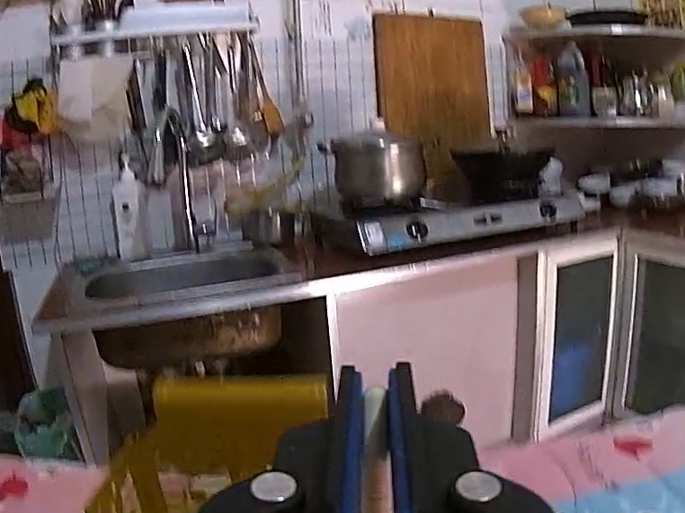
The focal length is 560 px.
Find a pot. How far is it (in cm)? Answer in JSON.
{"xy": [377, 166], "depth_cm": 137.1}
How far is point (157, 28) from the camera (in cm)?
137.8
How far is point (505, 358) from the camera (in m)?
1.49
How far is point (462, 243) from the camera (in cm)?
136.3
